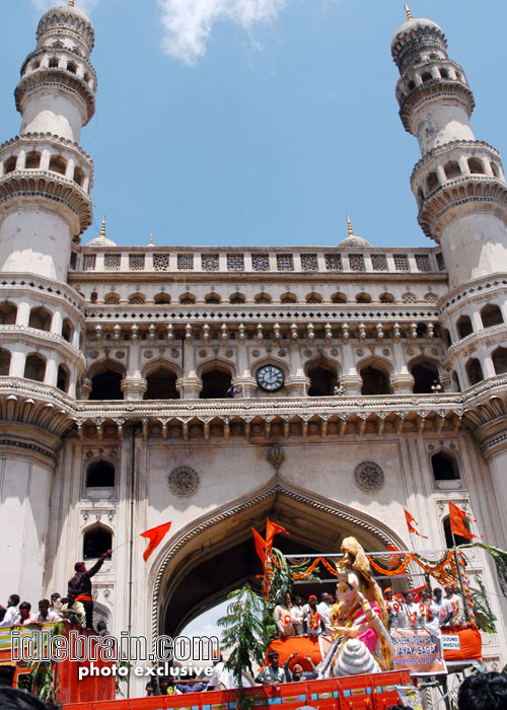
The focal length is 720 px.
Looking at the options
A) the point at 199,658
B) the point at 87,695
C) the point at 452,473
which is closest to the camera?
the point at 87,695

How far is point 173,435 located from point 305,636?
8741 millimetres

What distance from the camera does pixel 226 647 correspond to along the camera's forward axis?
34.2 feet

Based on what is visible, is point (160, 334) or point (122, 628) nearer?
point (122, 628)

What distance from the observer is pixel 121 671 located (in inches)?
512

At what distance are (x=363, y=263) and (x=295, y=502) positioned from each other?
9.34 meters

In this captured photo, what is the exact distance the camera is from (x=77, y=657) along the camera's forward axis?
33.0ft

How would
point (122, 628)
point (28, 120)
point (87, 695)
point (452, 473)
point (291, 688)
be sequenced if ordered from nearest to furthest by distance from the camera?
point (291, 688)
point (87, 695)
point (122, 628)
point (452, 473)
point (28, 120)

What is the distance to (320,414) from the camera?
20.7 metres

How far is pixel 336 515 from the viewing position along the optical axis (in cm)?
2034

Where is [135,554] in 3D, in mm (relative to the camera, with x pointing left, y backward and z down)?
(3140, -19125, 5296)

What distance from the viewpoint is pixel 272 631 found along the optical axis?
1211cm

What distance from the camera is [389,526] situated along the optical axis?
20.0m

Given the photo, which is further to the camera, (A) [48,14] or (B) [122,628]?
(A) [48,14]

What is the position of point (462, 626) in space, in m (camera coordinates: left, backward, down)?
(-3.64, -12.49, 4.71)

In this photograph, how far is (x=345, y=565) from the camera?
32.0ft

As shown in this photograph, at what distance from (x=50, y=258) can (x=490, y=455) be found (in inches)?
575

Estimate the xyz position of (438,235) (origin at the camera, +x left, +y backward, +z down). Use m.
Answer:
(-6.61, -25.70, -4.26)

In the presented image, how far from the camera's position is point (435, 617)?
12492 mm

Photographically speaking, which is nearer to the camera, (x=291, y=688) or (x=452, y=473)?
(x=291, y=688)

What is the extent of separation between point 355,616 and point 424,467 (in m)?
12.1

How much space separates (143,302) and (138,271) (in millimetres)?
1203

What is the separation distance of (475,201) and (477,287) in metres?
3.80
